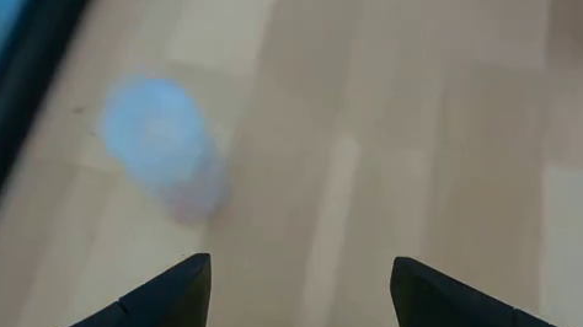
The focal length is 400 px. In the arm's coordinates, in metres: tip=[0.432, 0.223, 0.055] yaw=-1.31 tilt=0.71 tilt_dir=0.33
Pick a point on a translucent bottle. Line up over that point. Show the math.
Translucent bottle: at (191, 170)
Spot straight below the gripper: (300, 301)
Gap right in the image ~ -0.048 m
Gap up in the image ~ 0.059 m
Image right, in the arm's axes = (cos(yaw), sin(yaw)) = (cos(-1.31), sin(-1.31)) = (0.258, -0.966)
Image up, in the arm's axes = (-sin(yaw), cos(yaw)) = (0.966, 0.258)
Move = gap right * image right + gap up * image up = -0.048 * (0.258, -0.966) + 0.059 * (0.966, 0.258) = (0.045, 0.062) m
New position = tip + move = (0.432, 0.223) + (0.045, 0.062) = (0.477, 0.285) m
Distance to move = sqrt(0.045**2 + 0.062**2) = 0.077 m
Lined up already (within 0.02 m)? 0.077 >= 0.02, so no
